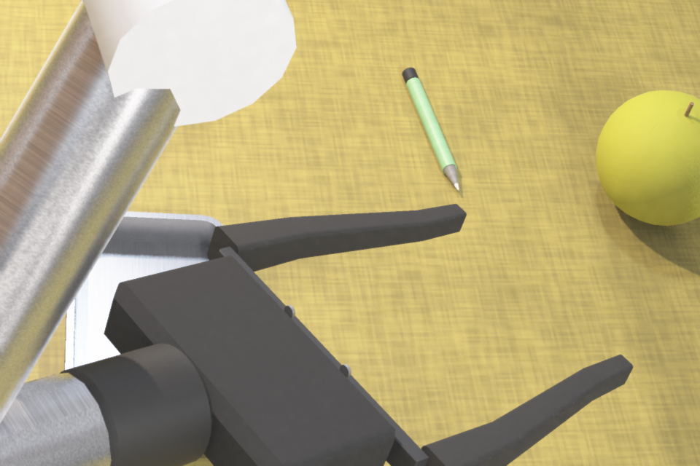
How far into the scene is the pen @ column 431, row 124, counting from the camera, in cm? about 98.7 centimetres
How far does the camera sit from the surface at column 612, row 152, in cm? about 94.3 centimetres
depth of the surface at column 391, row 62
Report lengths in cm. about 102.8 centimetres
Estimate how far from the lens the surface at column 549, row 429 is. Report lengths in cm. about 59.9 centimetres
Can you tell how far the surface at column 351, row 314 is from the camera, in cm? about 89.5 centimetres
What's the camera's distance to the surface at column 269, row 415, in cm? about 53.8 centimetres
